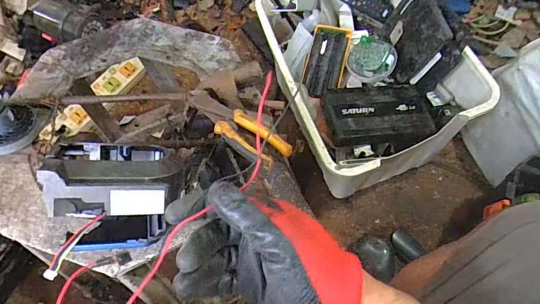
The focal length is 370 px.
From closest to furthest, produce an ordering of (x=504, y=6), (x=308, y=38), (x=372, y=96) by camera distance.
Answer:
(x=372, y=96) → (x=308, y=38) → (x=504, y=6)

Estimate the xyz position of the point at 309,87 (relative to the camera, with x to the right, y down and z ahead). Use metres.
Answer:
(0.076, -0.125, 0.714)

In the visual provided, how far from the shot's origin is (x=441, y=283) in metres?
0.353

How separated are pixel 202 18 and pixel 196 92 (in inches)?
25.12

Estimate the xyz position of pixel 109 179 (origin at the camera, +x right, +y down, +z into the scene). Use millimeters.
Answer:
(-163, 28, 377)

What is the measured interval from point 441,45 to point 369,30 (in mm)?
205

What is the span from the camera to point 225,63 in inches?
23.30

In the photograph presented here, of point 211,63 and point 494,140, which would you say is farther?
point 494,140

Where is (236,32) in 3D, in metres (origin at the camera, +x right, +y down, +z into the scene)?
(-0.094, -0.335, 1.031)

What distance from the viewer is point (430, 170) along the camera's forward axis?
32.87 inches

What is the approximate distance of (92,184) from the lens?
0.365 metres

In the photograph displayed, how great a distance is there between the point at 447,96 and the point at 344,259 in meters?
0.561

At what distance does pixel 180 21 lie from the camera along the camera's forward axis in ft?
3.511

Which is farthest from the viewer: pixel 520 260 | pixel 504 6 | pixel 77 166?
pixel 504 6

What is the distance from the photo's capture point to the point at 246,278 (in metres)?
0.299

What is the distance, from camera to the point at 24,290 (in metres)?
0.769

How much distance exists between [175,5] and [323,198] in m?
0.708

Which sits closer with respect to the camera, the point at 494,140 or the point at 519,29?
the point at 494,140

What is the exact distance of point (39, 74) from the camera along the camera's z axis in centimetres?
58.4

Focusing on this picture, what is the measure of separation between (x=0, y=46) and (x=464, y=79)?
3.764 feet

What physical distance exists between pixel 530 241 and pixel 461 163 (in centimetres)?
55.8

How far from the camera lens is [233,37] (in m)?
1.033

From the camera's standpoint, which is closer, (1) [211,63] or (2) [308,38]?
(1) [211,63]
